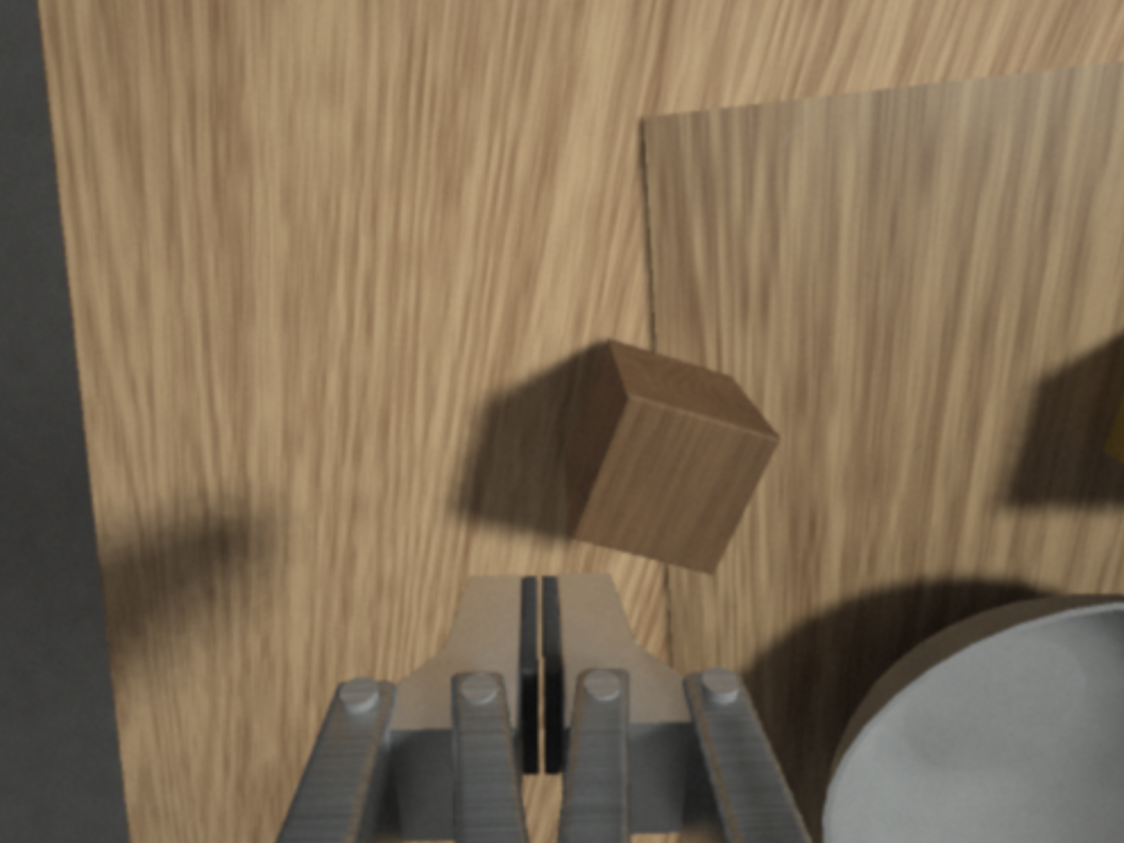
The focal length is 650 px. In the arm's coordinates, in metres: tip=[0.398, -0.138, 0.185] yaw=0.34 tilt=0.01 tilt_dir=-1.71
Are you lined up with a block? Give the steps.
Block: pixel (665, 458)
Spot straight below the gripper: (539, 368)
Gap right in the picture: about 0.035 m
Gap up in the picture: about -0.008 m
Picture right, in the arm's axes = (cos(yaw), sin(yaw)) = (cos(0.34), sin(0.34)) = (0.943, 0.333)
Picture up, in the arm's axes = (-sin(yaw), cos(yaw)) = (-0.333, 0.943)
Move = gap right * picture right + gap up * picture up = 0.035 * (0.943, 0.333) + (-0.008) * (-0.333, 0.943) = (0.036, 0.004) m
Target = tip + move = (0.398, -0.138) + (0.036, 0.004) = (0.434, -0.134) m
Length of the move = sqrt(0.036^2 + 0.004^2) = 0.036 m
Lined up (within 0.02 m)? 0.036 >= 0.02, so no
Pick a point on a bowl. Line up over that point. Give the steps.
Bowl: pixel (1057, 767)
Spot straight below the gripper: (539, 368)
Gap right in the picture: about 0.241 m
Gap up in the picture: about -0.199 m
Picture right, in the arm's axes = (cos(yaw), sin(yaw)) = (cos(0.34), sin(0.34)) = (0.943, 0.333)
Picture up, in the arm's axes = (-sin(yaw), cos(yaw)) = (-0.333, 0.943)
Move = gap right * picture right + gap up * picture up = 0.241 * (0.943, 0.333) + (-0.199) * (-0.333, 0.943) = (0.294, -0.107) m
Target = tip + move = (0.398, -0.138) + (0.294, -0.107) = (0.692, -0.245) m
Length of the move = sqrt(0.294^2 + (-0.107)^2) = 0.313 m
Lined up to begin with (within 0.02 m)? 0.313 >= 0.02, so no
